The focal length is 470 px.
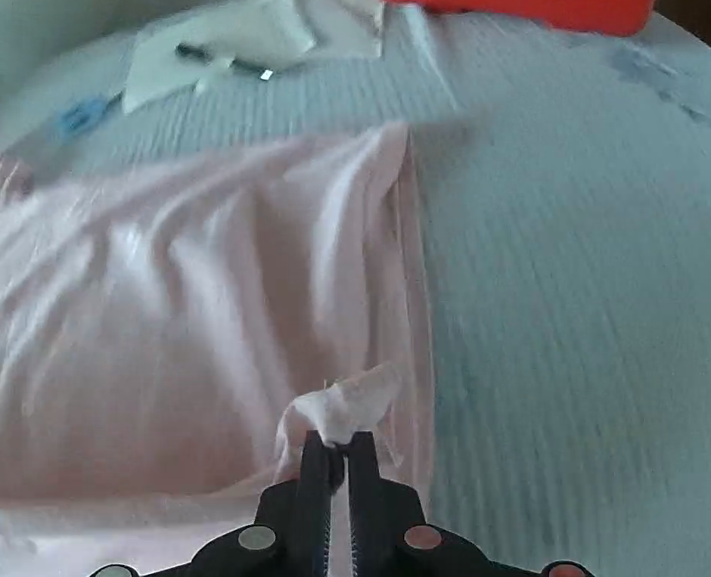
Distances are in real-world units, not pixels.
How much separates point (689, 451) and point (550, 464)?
0.086 meters

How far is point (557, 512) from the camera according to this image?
0.194 meters

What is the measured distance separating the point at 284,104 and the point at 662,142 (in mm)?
316

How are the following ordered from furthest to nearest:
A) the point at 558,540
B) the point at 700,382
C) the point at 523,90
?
the point at 523,90
the point at 700,382
the point at 558,540

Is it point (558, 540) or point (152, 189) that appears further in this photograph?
point (152, 189)

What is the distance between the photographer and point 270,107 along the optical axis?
14.52 inches

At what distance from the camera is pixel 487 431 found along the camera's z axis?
22.0 centimetres

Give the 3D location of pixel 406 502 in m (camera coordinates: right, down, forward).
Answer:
(0.011, 0.044, 0.089)

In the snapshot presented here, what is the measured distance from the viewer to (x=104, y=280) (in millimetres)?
282

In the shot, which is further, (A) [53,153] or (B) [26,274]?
(A) [53,153]

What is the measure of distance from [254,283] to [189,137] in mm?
177

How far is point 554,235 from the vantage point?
275 mm

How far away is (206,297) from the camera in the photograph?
0.866ft

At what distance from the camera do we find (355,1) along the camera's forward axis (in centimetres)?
45.6

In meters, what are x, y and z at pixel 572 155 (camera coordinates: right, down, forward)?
(0.159, -0.100, 0.309)

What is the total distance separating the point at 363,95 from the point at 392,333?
215 millimetres

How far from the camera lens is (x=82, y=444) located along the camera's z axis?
0.737ft

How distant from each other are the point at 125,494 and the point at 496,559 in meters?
0.191

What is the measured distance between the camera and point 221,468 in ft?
0.698

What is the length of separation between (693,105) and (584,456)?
0.358 meters

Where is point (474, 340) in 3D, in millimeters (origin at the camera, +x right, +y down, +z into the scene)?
(64, 27, 245)

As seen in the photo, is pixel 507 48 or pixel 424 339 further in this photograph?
pixel 507 48

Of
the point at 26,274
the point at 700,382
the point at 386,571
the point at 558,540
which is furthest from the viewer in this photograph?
the point at 26,274
